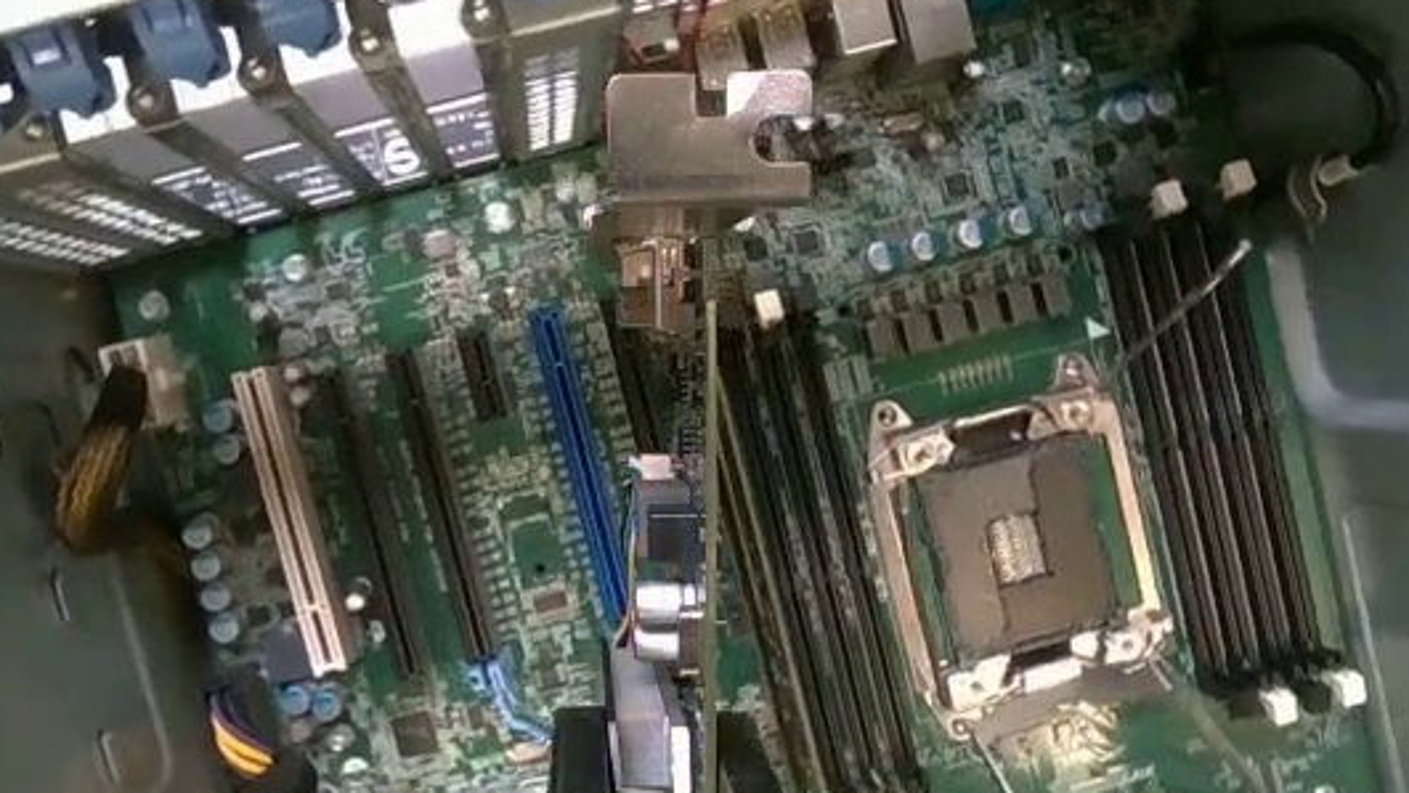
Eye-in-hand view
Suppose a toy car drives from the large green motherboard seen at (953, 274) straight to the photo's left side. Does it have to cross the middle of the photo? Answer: yes
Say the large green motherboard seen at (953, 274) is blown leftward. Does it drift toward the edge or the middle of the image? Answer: the middle
